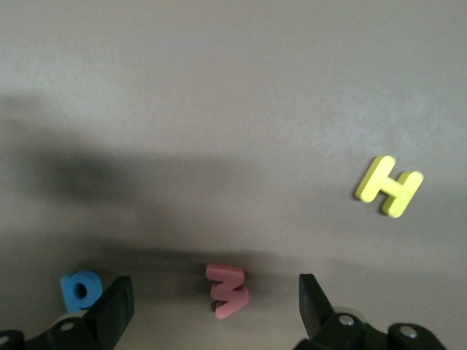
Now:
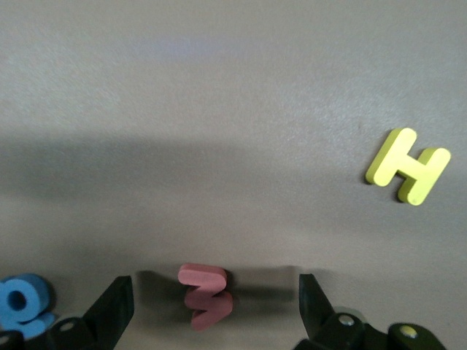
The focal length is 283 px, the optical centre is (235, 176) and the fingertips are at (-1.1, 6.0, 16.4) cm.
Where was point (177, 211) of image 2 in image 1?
[198, 218]
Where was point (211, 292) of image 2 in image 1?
[231, 287]
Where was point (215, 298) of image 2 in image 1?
[235, 291]
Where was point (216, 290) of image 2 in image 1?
[236, 285]
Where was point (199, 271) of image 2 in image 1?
[222, 270]
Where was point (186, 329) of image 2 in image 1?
[212, 316]
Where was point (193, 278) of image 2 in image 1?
[217, 275]
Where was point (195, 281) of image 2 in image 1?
[218, 278]
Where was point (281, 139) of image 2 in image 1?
[287, 164]
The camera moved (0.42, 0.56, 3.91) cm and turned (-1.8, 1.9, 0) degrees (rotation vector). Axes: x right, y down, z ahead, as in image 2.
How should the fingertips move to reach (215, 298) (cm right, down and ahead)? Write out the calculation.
Match in image 1: (235, 291)
Lens distortion: small
With the camera's turn undone = (235, 291) rotated by (1.8, -1.9, 0) degrees = (226, 281)
Shift in y = 281 - 298 = -17 px
Pixels from centre = 281 - 176 = 105 px
Depth = (focal length × move down - pixels from centre × move ahead) / shift = (283 × 0.56 - 105 × 3.91) / (-17) = (158.48 - 410.55) / (-17) = -252.07 / (-17) = 14.8 cm
Right of the camera = (x - centre x) × depth / focal length = (215 - 235) × 14.8 / 283 = -1.0 cm
Down from the camera = (y - centre y) × depth / focal length = (298 - 176) × 14.8 / 283 = 6.4 cm
From the fingertips = (right, down, depth) - fingertips = (-1.0, 6.4, 14.8) - (-1.1, 6.0, 16.4) = (0.1, 0.4, -1.6) cm
Is that point where the fingertips would close? yes
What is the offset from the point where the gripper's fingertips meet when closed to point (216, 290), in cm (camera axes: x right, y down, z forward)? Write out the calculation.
Match in image 1: (236, 285)
Lens distortion: small
With the camera's turn undone = (236, 285) rotated by (1.8, -1.9, 0) degrees = (227, 275)
Shift in y = 275 - 290 = -15 px
Pixels from centre = 275 - 176 = 99 px
Depth = (focal length × move down - pixels from centre × move ahead) / shift = (283 × 0.56 - 99 × 3.91) / (-15) = (158.48 - 387.09) / (-15) = -228.61 / (-15) = 15.2 cm
Right of the camera = (x - centre x) × depth / focal length = (216 - 235) × 15.2 / 283 = -1.0 cm
Down from the camera = (y - centre y) × depth / focal length = (290 - 176) × 15.2 / 283 = 6.1 cm
From the fingertips = (right, down, depth) - fingertips = (-1.0, 6.1, 15.2) - (-1.1, 6.0, 16.4) = (0.1, 0.1, -1.2) cm
Is that point where the fingertips would close? yes
